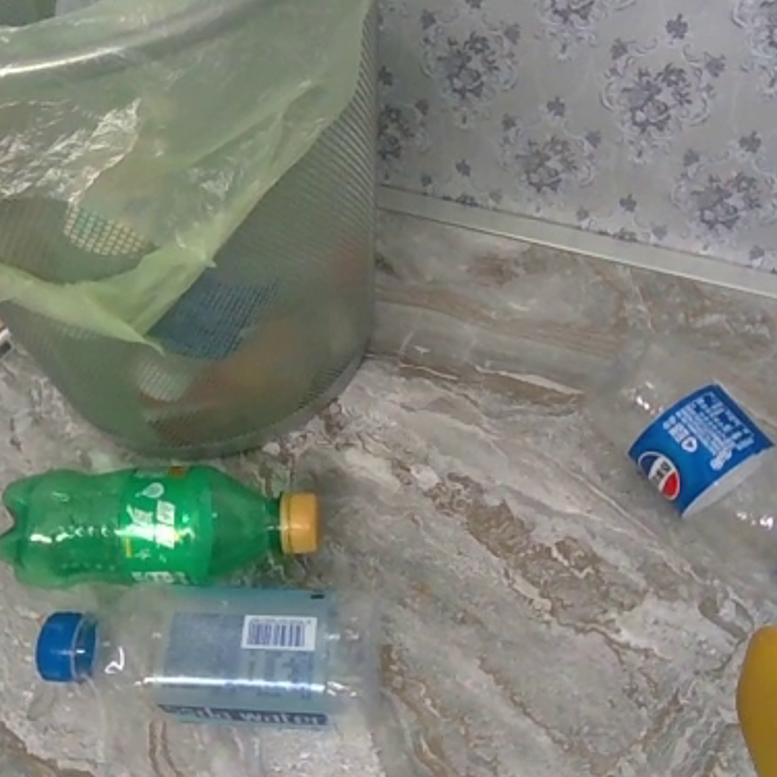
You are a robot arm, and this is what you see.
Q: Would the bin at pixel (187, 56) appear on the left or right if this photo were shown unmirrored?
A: Left.
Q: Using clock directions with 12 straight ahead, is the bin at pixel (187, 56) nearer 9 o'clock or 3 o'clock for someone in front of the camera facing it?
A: 3 o'clock.
